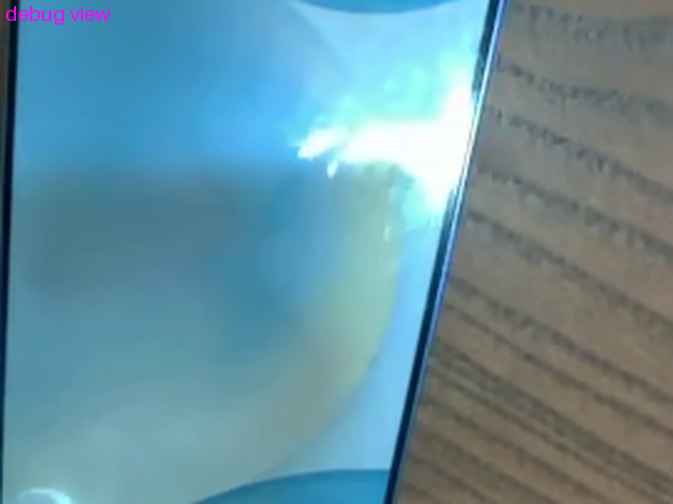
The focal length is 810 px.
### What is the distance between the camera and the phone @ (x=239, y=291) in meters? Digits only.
0.135

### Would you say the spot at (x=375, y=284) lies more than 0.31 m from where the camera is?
Nope

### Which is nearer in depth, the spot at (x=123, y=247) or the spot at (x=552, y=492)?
spot at (x=123, y=247)

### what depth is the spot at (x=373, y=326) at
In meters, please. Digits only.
0.142

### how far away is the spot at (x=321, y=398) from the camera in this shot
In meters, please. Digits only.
0.143

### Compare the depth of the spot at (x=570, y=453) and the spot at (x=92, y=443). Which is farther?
spot at (x=570, y=453)

